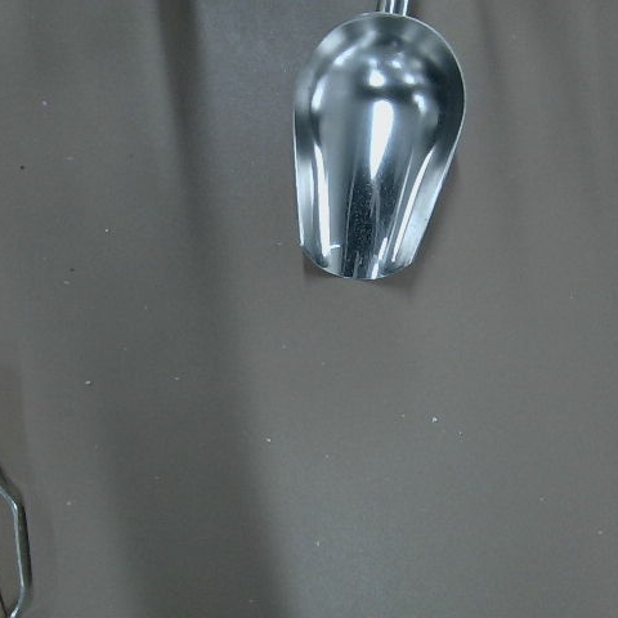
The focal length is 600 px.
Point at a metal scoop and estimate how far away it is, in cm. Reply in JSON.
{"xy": [380, 89], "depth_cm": 34.7}
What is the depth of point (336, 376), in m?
0.371
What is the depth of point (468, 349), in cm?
37.0
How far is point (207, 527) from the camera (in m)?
0.369
